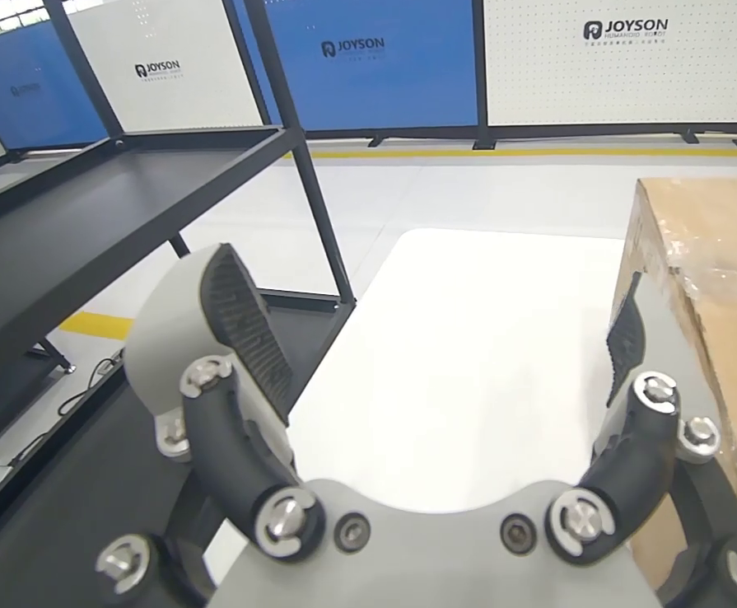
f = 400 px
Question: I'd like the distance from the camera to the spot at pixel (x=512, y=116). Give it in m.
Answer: 2.025 meters

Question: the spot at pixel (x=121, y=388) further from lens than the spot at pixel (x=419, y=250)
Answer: yes

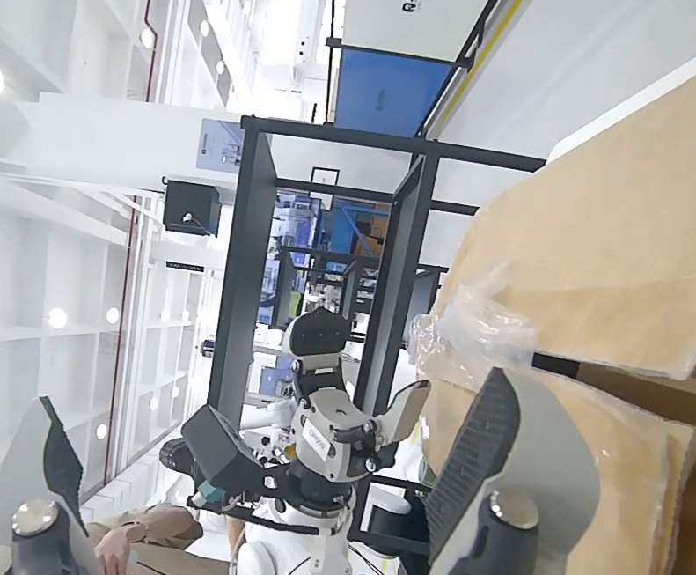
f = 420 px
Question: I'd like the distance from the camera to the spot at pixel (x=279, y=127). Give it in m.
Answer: 0.828 meters

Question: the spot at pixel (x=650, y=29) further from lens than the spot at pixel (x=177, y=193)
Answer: no

